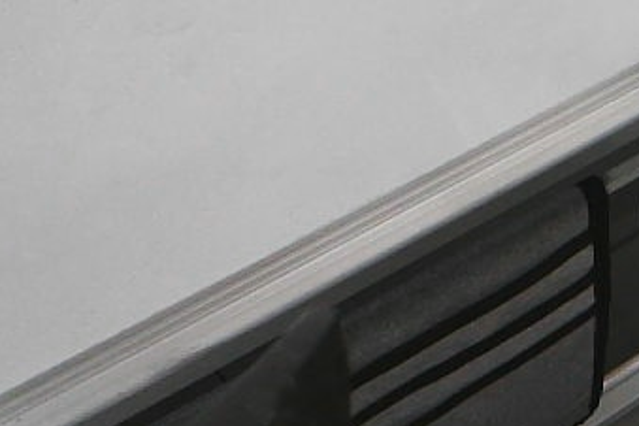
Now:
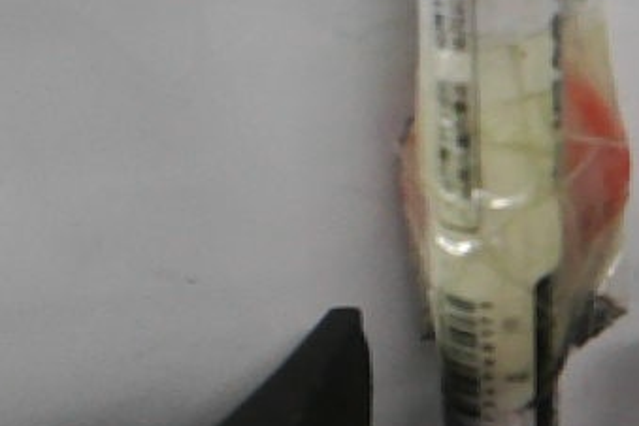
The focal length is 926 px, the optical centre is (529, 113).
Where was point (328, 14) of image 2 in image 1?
out of view
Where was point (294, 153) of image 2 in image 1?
out of view
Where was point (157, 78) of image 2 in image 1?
out of view
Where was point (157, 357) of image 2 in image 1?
out of view
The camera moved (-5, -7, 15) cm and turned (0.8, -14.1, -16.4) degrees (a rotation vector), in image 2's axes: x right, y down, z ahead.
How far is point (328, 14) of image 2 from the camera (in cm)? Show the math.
Match in image 1: out of view, so can't triangulate
Estimated depth ≈ 11.7 cm
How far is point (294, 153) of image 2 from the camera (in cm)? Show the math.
Match in image 1: out of view, so can't triangulate
Estimated depth ≈ 12.3 cm
